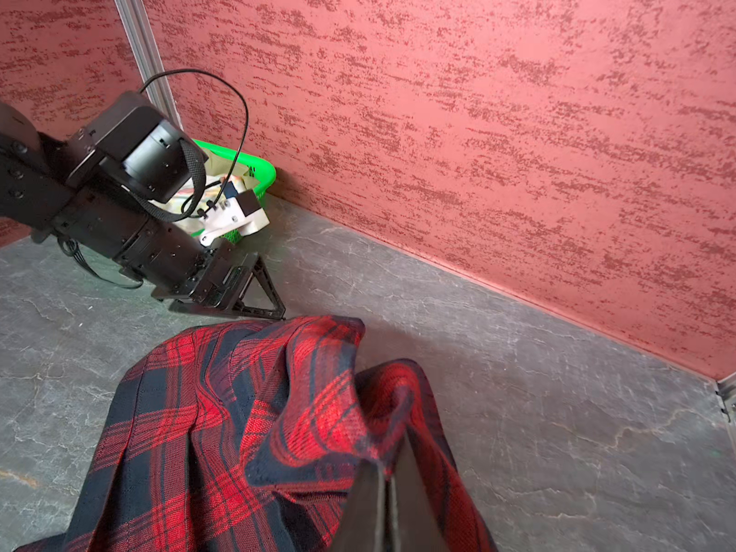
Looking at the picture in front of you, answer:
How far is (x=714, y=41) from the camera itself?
0.942 feet

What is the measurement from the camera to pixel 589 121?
0.37 m

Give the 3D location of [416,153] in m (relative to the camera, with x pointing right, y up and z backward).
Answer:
(0.081, 0.190, -0.507)

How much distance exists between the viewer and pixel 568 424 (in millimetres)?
399

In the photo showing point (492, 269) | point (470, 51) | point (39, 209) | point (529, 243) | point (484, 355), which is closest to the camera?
point (39, 209)

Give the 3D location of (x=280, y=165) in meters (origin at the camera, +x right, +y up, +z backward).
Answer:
(-0.188, 0.226, -0.679)

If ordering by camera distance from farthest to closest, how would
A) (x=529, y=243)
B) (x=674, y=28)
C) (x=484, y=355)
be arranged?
(x=529, y=243)
(x=484, y=355)
(x=674, y=28)

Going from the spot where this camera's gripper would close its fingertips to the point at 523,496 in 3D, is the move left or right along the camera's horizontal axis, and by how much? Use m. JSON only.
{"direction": "right", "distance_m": 0.170}

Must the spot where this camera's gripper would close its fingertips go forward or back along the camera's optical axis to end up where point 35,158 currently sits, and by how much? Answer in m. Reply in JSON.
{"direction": "forward", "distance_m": 0.119}

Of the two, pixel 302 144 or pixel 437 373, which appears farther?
pixel 302 144

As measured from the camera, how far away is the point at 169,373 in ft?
1.20

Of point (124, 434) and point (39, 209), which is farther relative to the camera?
point (124, 434)

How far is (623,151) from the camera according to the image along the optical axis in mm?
370

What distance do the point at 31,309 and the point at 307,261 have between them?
39.5 cm

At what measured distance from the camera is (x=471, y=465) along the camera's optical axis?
0.36m

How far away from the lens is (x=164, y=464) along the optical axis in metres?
0.32

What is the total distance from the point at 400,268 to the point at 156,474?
42.2 centimetres

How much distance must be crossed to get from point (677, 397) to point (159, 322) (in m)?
0.76

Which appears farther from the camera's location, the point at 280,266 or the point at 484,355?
the point at 280,266

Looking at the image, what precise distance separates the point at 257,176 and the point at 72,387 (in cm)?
41.3

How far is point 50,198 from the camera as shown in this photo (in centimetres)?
22.7

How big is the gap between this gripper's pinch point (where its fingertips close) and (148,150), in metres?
0.28

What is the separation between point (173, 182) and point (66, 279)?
1.282ft

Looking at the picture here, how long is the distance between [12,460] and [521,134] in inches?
27.14

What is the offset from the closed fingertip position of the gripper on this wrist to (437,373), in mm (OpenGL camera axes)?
(95, -80, -343)

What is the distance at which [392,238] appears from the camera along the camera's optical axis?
2.102 feet

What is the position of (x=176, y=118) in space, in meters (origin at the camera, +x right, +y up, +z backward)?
(-0.455, 0.353, -0.750)
